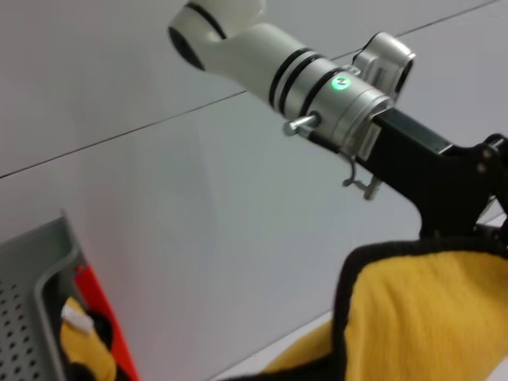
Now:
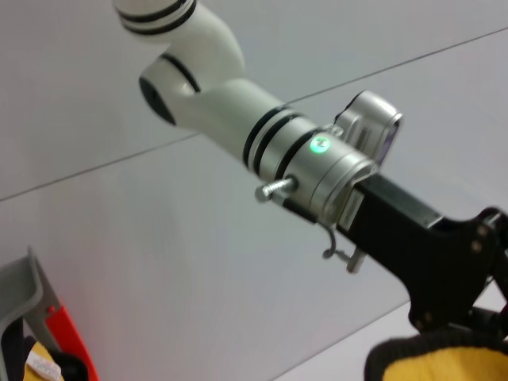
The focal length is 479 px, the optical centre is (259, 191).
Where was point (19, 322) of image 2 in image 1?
[56, 277]
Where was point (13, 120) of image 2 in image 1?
[38, 90]
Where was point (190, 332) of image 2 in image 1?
[206, 292]
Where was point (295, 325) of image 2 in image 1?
[305, 286]
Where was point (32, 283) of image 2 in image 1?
[67, 242]
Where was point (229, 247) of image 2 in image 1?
[243, 212]
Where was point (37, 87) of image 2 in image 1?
[60, 58]
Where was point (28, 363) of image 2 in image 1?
[62, 315]
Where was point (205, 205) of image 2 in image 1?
[220, 173]
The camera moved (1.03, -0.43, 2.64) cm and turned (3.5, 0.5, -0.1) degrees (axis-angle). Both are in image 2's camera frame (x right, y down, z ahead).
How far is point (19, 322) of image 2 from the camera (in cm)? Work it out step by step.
In image 1: (56, 277)
Lens distortion: small
Without the rotation = (56, 277) rotated by (-3.5, -0.5, 0.1) degrees = (48, 308)
Disparity in x = 48 − 19 = 29 px
Pixels from centre = 48 − 259 = -211 px
Depth = (focal length × move right − pixels from centre × move ahead) ÷ disparity = (479 × 1.03 − (-211) × 2.64) ÷ 29 = (493.37 − (-557.04)) ÷ 29 = 1050.41 ÷ 29 = 36.2 cm
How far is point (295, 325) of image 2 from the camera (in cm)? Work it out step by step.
In image 1: (305, 286)
Lens distortion: small
Without the rotation = (305, 286) rotated by (-3.5, -0.5, 0.1) degrees = (301, 317)
Disparity in y = 317 − 325 = -8 px, too small to triangulate
Depth ≈ 71.0 cm
